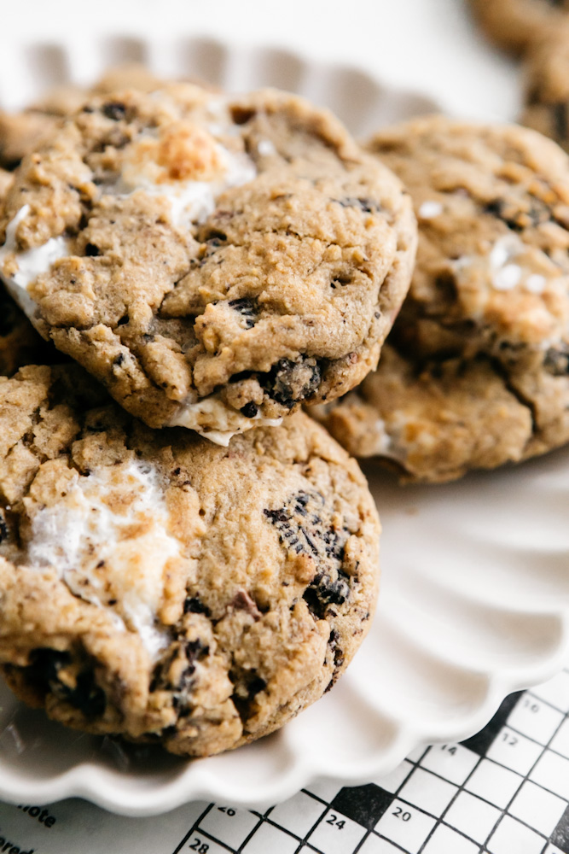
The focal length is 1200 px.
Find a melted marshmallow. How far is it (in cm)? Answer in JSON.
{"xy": [114, 541], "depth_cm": 23.6}
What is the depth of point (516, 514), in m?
0.301
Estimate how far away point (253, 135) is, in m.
0.280
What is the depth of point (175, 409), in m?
0.240
